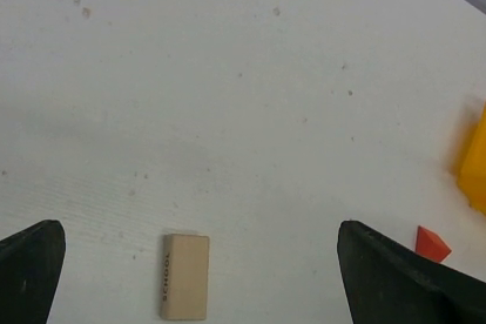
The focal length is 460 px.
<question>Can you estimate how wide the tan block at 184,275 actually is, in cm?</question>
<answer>3.3 centimeters</answer>
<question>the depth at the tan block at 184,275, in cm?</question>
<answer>32.1 centimeters</answer>
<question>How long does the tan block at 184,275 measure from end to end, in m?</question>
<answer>0.059 meters</answer>
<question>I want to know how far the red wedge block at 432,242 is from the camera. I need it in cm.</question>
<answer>46.5 centimeters</answer>
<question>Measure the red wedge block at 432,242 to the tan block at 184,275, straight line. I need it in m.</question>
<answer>0.281 meters</answer>
